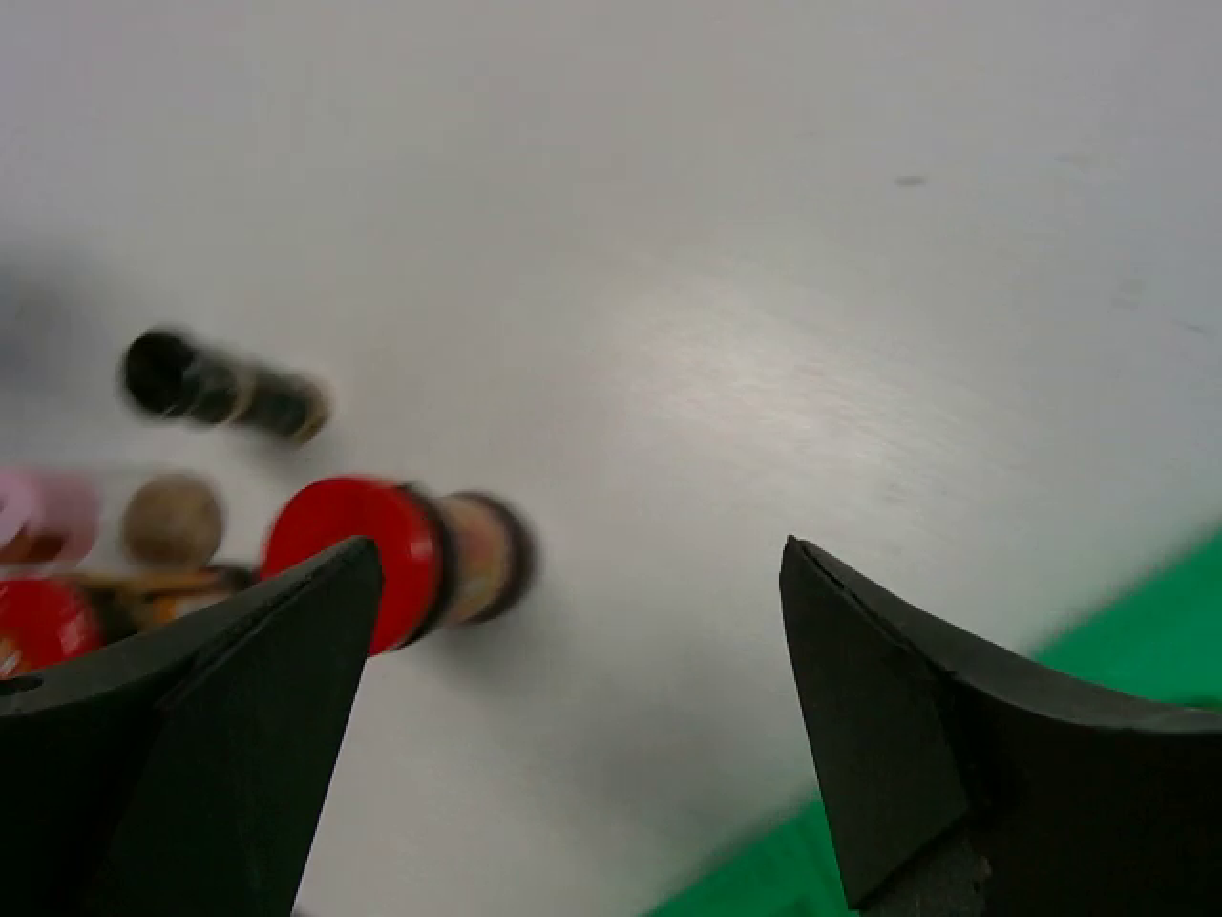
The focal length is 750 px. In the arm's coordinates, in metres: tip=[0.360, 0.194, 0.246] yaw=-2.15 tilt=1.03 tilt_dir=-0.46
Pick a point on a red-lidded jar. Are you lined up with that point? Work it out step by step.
Red-lidded jar: pixel (455, 553)
Spot straight below the gripper: (692, 563)
Gap right in the image: about -0.086 m
Gap up in the image: about 0.004 m
Image right, in the arm's axes = (cos(yaw), sin(yaw)) = (cos(-2.15), sin(-2.15)) = (-0.547, -0.837)
Image up, in the arm's axes = (-sin(yaw), cos(yaw)) = (0.837, -0.547)
Move = gap right * image right + gap up * image up = -0.086 * (-0.547, -0.837) + 0.004 * (0.837, -0.547) = (0.050, 0.070) m
New position = tip + move = (0.360, 0.194) + (0.050, 0.070) = (0.410, 0.264) m
Length of the move = sqrt(0.050^2 + 0.070^2) = 0.086 m
Lined up (within 0.02 m)? 0.086 >= 0.02, so no
